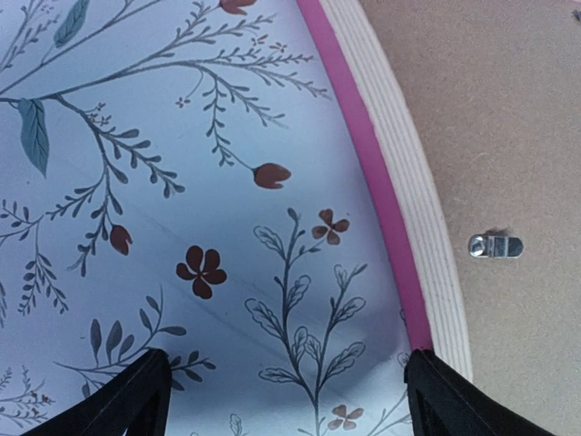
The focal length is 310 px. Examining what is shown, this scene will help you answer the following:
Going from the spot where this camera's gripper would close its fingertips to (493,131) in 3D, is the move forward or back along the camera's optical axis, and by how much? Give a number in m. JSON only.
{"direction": "forward", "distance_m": 0.018}

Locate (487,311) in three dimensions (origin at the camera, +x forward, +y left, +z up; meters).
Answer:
(0.109, -0.085, -0.041)

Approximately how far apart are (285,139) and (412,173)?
46mm

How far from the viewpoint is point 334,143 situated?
105 mm

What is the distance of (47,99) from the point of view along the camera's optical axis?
9.5 centimetres

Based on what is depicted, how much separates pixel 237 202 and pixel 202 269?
0.025 metres

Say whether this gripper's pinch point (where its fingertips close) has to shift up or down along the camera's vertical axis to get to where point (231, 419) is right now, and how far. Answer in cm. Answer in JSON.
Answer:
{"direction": "down", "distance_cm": 2.5}

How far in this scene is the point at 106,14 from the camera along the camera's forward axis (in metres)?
0.098

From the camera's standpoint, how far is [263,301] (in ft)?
0.330

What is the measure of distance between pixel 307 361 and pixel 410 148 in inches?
3.29

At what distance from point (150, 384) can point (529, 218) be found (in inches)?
6.49

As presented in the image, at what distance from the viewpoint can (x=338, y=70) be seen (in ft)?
0.342

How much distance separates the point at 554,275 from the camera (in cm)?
11.4

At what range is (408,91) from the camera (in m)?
0.107

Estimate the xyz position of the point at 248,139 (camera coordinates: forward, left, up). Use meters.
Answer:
(0.102, 0.013, 0.025)

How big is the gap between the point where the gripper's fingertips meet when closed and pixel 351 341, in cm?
2.5

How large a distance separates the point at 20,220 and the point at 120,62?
7.5 cm

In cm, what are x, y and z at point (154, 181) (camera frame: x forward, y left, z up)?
(9.9, 4.5, 1.1)

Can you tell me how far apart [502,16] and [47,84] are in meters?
0.223

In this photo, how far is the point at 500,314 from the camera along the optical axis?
0.358 feet

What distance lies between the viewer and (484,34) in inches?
4.48

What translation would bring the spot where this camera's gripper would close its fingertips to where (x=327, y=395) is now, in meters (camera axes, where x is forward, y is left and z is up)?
(0.008, -0.014, -0.016)
